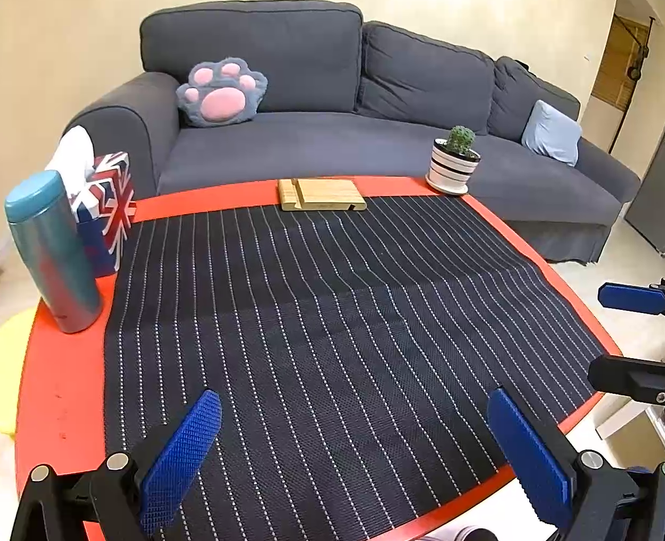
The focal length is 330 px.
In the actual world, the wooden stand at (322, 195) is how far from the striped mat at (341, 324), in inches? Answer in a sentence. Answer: distance from the wooden stand at (322, 195) to the striped mat at (341, 324) is roughly 9.5 inches
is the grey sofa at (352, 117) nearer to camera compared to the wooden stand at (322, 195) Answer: No
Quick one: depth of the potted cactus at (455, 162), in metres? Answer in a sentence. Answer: The potted cactus at (455, 162) lies at roughly 0.546 metres from the camera.
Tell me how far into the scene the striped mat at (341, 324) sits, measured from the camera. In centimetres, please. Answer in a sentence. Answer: Along the camera's viewing axis, the striped mat at (341, 324) is 31.7 centimetres out.
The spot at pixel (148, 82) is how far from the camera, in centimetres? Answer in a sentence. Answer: The estimated depth of the spot at pixel (148, 82) from the camera is 68.1 centimetres.
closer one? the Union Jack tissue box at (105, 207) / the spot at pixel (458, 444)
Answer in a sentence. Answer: Of the Union Jack tissue box at (105, 207) and the spot at pixel (458, 444), the lower depth value goes to the spot at pixel (458, 444).
